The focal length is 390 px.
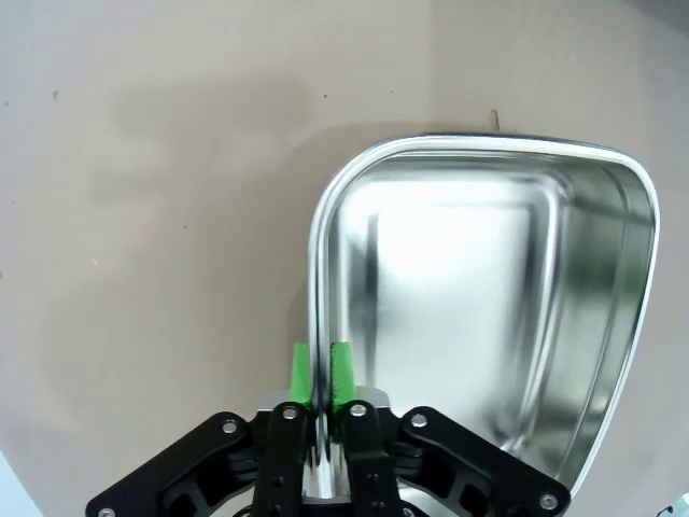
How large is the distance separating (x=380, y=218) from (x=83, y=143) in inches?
4.92

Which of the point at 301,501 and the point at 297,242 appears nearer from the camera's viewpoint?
the point at 301,501

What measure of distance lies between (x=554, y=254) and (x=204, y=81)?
16.4 centimetres

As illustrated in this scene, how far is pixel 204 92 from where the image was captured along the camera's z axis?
13.1cm

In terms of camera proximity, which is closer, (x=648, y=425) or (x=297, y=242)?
(x=297, y=242)

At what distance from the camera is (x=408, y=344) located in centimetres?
16.4

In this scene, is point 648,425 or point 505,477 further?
point 648,425

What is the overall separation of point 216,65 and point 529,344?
0.597 feet

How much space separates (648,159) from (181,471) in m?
0.237

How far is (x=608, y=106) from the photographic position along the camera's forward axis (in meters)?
0.143

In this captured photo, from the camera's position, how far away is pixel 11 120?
12.2cm

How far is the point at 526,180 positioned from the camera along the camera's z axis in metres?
0.148

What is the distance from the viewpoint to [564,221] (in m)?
0.154

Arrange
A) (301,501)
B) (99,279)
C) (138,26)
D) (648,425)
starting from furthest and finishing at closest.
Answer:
(648,425)
(99,279)
(138,26)
(301,501)

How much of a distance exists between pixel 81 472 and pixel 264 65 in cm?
23.9

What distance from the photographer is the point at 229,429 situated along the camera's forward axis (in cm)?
9.8

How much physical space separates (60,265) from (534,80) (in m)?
0.220

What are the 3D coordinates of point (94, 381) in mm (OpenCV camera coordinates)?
(-118, 56, 160)

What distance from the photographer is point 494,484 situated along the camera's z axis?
7.7 centimetres

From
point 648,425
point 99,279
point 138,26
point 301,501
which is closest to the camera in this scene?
point 301,501

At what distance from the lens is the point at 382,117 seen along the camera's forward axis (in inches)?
5.48

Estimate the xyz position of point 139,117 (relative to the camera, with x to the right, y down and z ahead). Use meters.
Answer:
(-0.076, -0.058, 0.131)

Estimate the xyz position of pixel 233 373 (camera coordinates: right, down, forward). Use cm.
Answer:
(-4.5, 4.7, 16.3)
